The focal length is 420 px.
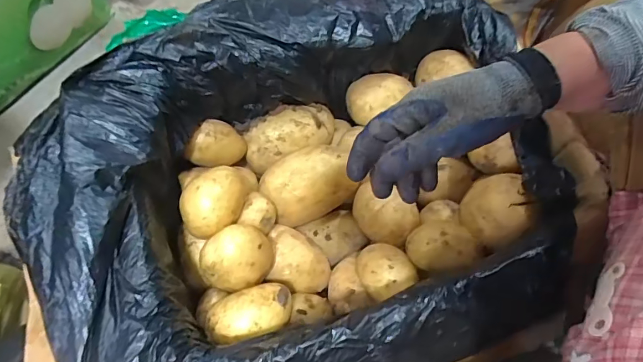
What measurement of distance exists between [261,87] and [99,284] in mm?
292

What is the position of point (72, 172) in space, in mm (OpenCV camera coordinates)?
(-222, -7, 374)

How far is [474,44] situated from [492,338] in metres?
0.360

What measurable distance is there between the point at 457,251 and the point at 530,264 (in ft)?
0.275

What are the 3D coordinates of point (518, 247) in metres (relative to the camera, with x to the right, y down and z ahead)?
(0.193, 0.065, 0.419)

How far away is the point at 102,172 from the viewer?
38.0 cm

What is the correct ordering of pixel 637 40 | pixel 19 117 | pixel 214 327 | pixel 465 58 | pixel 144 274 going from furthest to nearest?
pixel 19 117 → pixel 465 58 → pixel 214 327 → pixel 144 274 → pixel 637 40

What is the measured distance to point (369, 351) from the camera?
369 millimetres

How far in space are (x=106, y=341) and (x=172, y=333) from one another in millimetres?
52

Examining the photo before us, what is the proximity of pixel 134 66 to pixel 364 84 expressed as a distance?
0.299 metres

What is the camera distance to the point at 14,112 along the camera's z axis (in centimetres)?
85.9

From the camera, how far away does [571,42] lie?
1.063 ft

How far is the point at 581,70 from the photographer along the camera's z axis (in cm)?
31.6

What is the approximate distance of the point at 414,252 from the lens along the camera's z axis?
485mm

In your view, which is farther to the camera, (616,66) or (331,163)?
(331,163)

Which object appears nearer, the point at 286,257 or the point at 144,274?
the point at 144,274

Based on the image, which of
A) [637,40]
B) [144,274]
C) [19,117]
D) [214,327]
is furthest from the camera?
[19,117]

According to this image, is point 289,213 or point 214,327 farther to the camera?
point 289,213

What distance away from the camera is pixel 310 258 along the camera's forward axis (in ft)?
1.752

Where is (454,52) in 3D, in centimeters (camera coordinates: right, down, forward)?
(18.2, -17.5, 58.3)

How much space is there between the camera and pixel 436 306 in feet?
1.249

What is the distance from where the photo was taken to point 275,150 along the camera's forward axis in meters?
0.576

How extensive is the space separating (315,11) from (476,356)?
420mm
